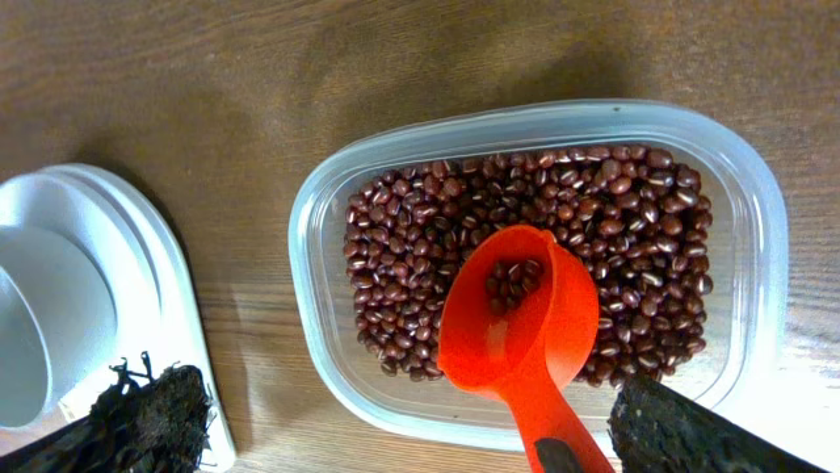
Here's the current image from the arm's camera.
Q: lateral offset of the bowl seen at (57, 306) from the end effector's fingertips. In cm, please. 18.7 centimetres to the left
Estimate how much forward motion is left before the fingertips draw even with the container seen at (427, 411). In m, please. 0.053 metres
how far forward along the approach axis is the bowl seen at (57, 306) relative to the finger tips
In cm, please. 11.0 centimetres
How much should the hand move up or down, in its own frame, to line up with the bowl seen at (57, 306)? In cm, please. 5.3 centimetres down
